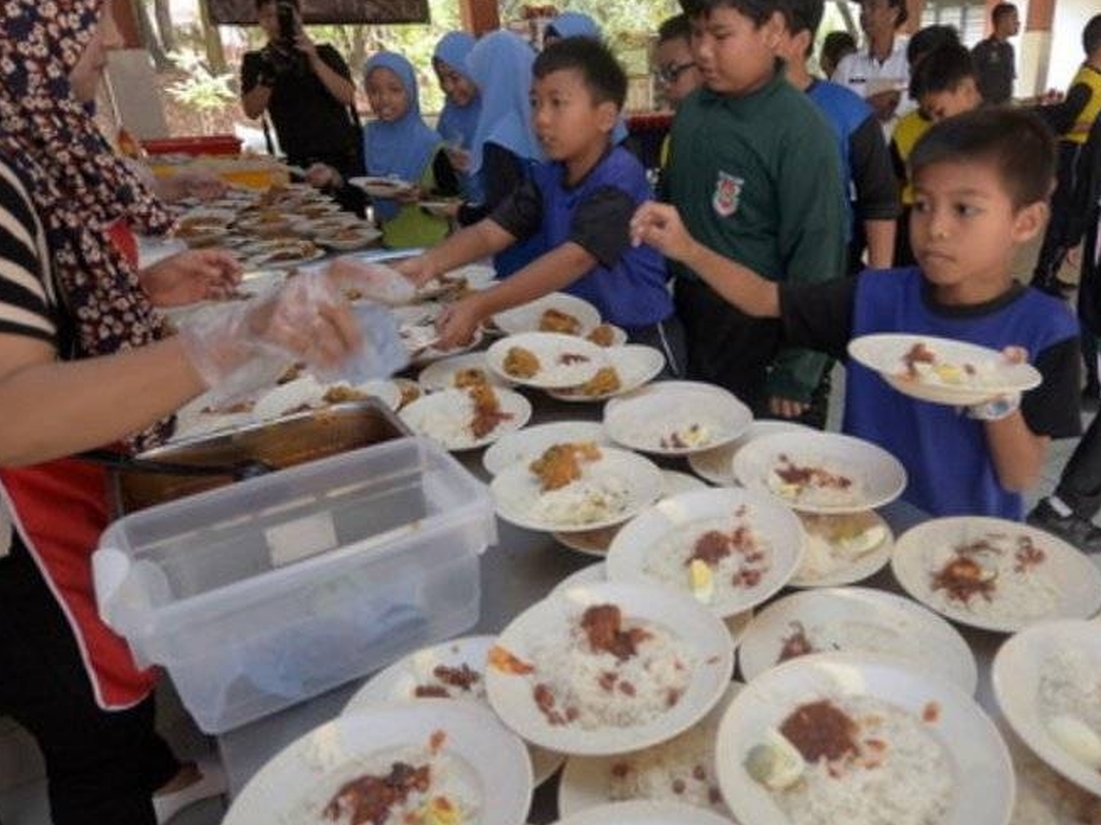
[request] How far does the clear plastic container lie from the point of view of this shot, in cm?
[reply] 88.0 cm.
[request] Sanity check: how long is the clear plastic container really, in cm?
[reply] 36.8 cm.
